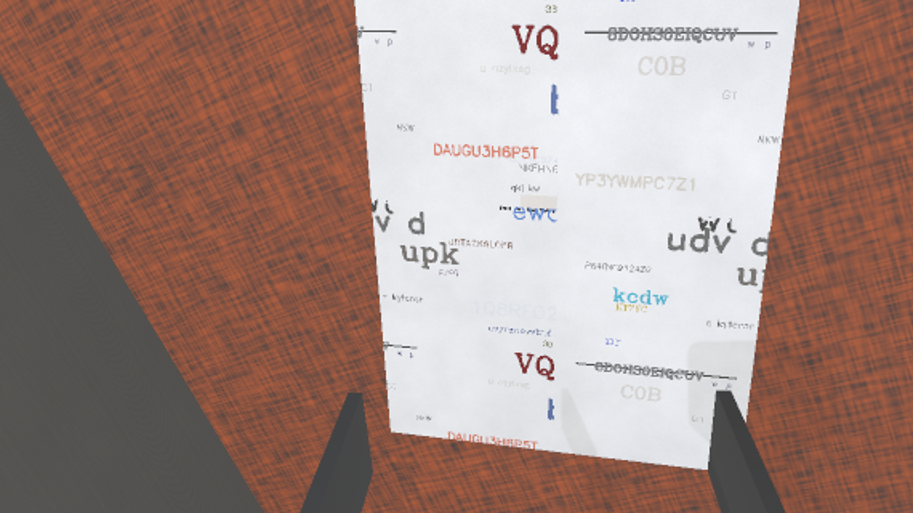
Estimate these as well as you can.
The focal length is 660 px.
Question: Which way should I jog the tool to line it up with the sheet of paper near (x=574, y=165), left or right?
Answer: right

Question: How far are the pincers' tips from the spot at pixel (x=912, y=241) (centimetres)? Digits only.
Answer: 24.9

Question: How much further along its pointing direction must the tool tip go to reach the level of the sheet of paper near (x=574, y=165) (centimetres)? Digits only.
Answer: 19.6

